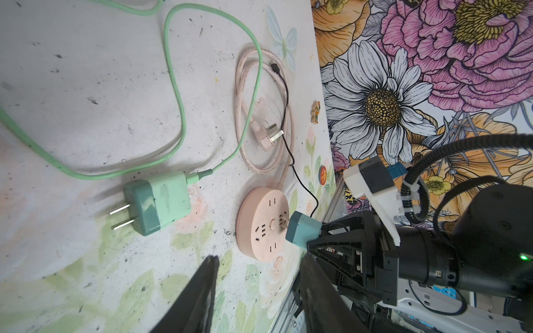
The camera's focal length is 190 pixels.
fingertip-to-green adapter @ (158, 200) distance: 0.11 meters
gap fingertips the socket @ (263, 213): 0.17 meters
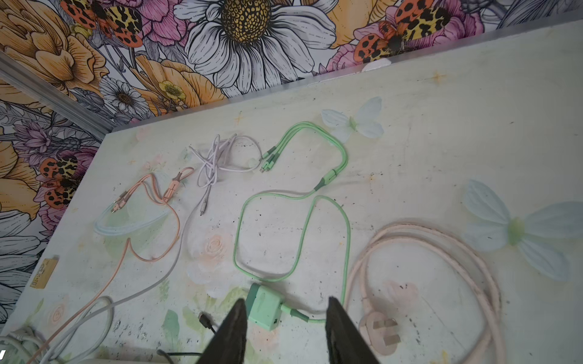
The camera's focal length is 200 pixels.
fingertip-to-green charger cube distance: 0.19 meters
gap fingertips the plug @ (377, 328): 0.17 meters
